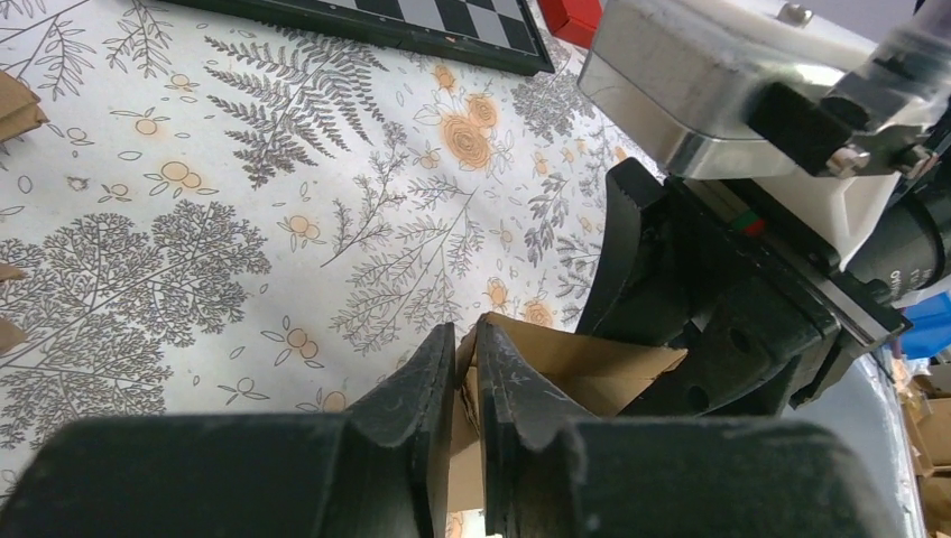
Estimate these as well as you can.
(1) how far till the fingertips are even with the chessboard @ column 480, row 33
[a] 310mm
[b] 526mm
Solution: a
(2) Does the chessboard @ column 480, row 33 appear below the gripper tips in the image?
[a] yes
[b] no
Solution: b
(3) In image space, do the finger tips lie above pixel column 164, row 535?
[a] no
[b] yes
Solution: b
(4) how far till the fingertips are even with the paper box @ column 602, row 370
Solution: 16mm
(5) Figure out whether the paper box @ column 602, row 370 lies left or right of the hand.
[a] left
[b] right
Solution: b
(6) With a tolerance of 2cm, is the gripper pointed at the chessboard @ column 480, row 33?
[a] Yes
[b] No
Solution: b
